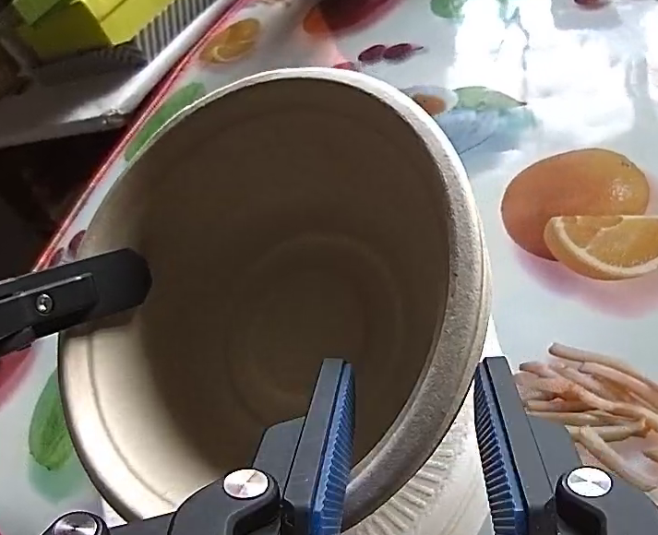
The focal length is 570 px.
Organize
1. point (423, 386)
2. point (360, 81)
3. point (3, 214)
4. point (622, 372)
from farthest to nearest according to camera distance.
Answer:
point (3, 214), point (622, 372), point (360, 81), point (423, 386)

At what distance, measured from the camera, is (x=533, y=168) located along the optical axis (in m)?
0.244

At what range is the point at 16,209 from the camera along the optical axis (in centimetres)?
111.0

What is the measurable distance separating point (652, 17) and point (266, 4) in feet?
1.194

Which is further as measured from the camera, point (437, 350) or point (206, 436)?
point (206, 436)

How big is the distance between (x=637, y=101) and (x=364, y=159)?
0.171 metres

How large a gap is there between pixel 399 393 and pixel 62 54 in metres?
0.723

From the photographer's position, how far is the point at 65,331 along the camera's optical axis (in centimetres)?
16.7

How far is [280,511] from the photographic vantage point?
8.0 cm

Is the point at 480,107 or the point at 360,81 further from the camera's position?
the point at 480,107

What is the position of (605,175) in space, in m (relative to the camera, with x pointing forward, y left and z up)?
(0.223, -0.119, 0.039)

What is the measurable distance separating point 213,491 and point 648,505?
0.064 m

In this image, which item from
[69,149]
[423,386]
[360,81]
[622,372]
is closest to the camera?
[423,386]

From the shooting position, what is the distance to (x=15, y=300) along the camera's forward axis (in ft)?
0.446

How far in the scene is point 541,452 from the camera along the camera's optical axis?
86mm

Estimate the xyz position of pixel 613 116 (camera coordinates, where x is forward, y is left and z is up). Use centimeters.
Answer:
(24.0, -13.4, 7.1)

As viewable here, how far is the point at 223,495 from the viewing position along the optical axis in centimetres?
8.0

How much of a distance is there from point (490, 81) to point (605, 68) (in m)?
0.065

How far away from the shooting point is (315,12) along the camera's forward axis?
45.3cm

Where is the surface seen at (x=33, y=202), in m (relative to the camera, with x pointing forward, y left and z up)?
(1.077, 0.625, 0.124)

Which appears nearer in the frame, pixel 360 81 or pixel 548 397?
pixel 360 81

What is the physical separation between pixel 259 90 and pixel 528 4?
255 millimetres

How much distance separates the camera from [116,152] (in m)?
0.459
